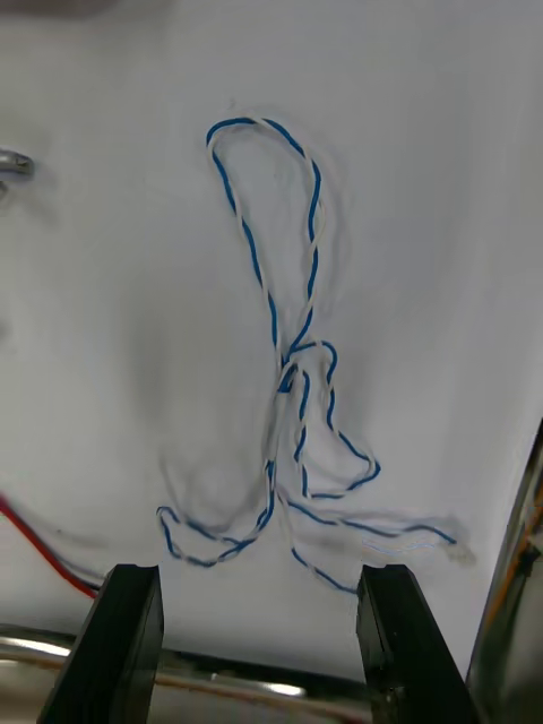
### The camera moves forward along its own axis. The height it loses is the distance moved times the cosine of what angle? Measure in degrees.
Approx. 19°

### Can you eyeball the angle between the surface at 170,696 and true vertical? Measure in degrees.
Approx. 20°

